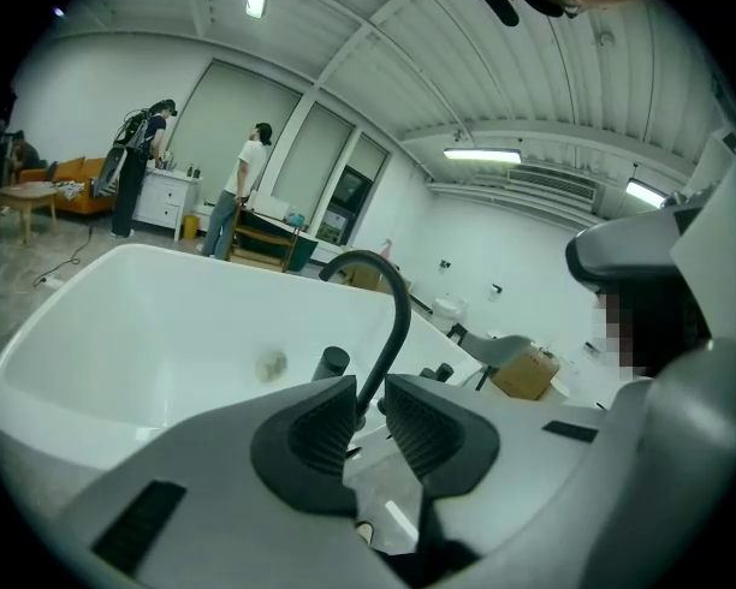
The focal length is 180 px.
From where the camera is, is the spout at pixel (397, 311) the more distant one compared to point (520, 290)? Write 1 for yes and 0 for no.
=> 0
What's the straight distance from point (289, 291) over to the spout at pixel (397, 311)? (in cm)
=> Approximately 70.2 centimetres
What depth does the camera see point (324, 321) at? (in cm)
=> Approximately 97.6 centimetres
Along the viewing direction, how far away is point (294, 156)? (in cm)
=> Approximately 225.6 centimetres
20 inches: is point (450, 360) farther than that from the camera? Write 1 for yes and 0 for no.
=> 1
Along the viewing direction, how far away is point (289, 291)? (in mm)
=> Approximately 826 millimetres
